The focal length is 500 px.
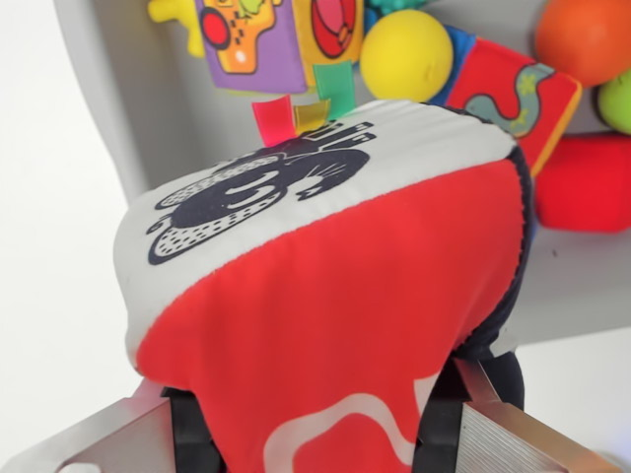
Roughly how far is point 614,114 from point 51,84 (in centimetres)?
44.5

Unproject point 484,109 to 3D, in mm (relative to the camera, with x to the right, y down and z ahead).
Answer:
(110, -87, 340)

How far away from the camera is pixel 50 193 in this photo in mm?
440

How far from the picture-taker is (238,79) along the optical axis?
0.327 m

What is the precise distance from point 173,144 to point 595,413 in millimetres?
470

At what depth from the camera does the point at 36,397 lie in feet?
1.644

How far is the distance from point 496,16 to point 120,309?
41.3 centimetres

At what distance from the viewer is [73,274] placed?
462mm

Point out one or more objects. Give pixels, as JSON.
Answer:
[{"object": "soft fabric cube", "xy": [325, 286]}]

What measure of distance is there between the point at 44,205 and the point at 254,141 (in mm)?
196

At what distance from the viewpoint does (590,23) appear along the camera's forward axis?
1.095ft

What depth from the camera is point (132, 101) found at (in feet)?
1.080

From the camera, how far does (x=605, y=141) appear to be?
388 mm

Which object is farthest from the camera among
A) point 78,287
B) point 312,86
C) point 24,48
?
point 78,287

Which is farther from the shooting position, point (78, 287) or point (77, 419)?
point (77, 419)

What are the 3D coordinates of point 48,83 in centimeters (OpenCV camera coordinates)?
(-22.5, -12.7, 41.3)

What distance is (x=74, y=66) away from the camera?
12.18 inches

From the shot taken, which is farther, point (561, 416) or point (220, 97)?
point (561, 416)
